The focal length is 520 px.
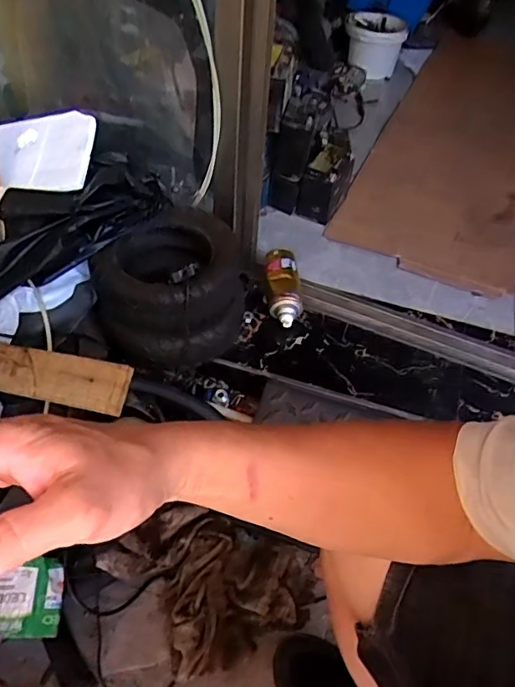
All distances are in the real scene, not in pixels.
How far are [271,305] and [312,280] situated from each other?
0.153 m

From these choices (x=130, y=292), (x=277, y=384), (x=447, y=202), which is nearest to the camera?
(x=130, y=292)

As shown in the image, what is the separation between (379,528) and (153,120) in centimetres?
100.7

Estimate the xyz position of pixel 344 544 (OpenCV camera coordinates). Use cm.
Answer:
(6.1, 14.2, 36.8)

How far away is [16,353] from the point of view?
30.00 inches

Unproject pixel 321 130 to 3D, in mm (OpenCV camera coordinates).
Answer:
(163, -542, 1330)

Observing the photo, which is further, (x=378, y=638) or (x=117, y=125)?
(x=117, y=125)

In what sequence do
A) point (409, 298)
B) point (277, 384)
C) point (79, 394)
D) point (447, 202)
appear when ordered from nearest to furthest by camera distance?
point (79, 394) → point (277, 384) → point (409, 298) → point (447, 202)

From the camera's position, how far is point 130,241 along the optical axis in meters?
0.966

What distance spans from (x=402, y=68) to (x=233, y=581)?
6.541 ft

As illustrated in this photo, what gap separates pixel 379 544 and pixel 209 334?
0.577 meters

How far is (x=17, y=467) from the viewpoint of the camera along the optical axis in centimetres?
26.8

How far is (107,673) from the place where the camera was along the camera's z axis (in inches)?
27.33

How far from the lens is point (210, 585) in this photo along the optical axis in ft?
2.418

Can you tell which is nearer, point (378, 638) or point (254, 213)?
point (378, 638)

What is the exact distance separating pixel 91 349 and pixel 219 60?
519mm

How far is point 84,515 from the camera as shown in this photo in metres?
0.258

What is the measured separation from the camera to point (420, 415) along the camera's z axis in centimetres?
91.3

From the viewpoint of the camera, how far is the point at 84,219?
823mm

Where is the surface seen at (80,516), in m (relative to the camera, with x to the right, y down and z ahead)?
(-0.087, 0.085, 0.257)

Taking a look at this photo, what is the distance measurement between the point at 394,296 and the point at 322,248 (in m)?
0.202

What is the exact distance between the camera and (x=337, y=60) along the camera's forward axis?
68.79 inches

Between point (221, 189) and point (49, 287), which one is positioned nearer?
point (49, 287)
